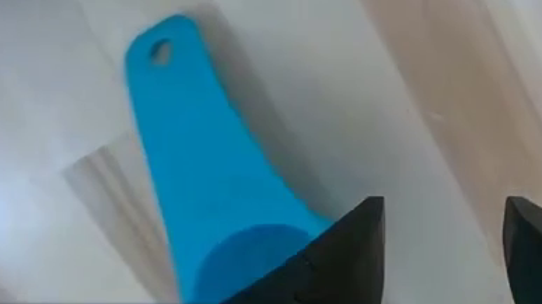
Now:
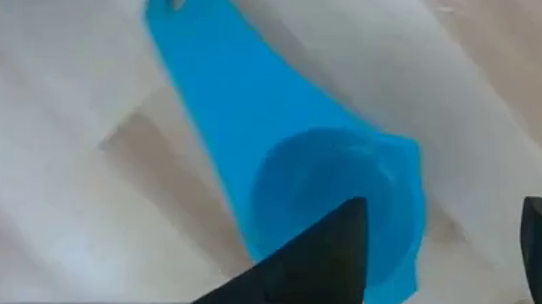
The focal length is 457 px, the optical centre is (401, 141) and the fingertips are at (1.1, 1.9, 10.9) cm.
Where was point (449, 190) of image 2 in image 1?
[404, 294]
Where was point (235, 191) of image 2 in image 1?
[184, 275]
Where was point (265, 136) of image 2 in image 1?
[222, 224]
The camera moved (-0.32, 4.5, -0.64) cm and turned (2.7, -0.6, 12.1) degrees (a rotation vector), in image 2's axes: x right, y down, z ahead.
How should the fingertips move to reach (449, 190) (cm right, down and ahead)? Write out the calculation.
In image 1: (404, 294)
Lens distortion: small
Corrected for the turn = (404, 294) rotated by (-2.7, 0.6, -12.1) degrees = (444, 314)
Shift in y = 314 - 190 = 124 px
Pixels from centre = 314 - 141 = 173 px
Depth = (focal length * move down - pixels from centre * move ahead) / shift = (457 * 4.5 - 173 * (-0.64)) / 124 = (2056.5 - (-110.72)) / 124 = 2167.22 / 124 = 17.5 cm
Right of the camera = (x - centre x) * depth / focal length = (449 - 401) * 17.5 / 457 = 1.8 cm
Down from the camera = (y - centre y) * depth / focal length = (190 - 141) * 17.5 / 457 = 1.9 cm
From the fingertips = (right, down, depth) - fingertips = (1.8, 1.9, 17.5) - (1.1, 1.9, 10.9) = (0.7, 0.0, 6.6) cm
Would closing now pinch that exact spot? no
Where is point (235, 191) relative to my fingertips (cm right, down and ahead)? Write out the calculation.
In image 1: (184, 275)
Lens distortion: small
Corrected for the turn = (184, 275) rotated by (-2.7, 0.6, -12.1) degrees = (222, 341)
Shift in y = 341 - 191 = 150 px
Pixels from centre = 341 - 141 = 200 px
Depth = (focal length * move down - pixels from centre * move ahead) / shift = (457 * 4.5 - 200 * (-0.64)) / 150 = (2056.5 - (-128)) / 150 = 2184.5 / 150 = 14.6 cm
Right of the camera = (x - centre x) * depth / focal length = (235 - 401) * 14.6 / 457 = -5.3 cm
Down from the camera = (y - centre y) * depth / focal length = (191 - 141) * 14.6 / 457 = 1.6 cm
From the fingertips = (right, down, depth) - fingertips = (-5.3, 1.6, 14.6) - (1.1, 1.9, 10.9) = (-6.4, -0.3, 3.7) cm
Would closing now pinch that exact spot? no
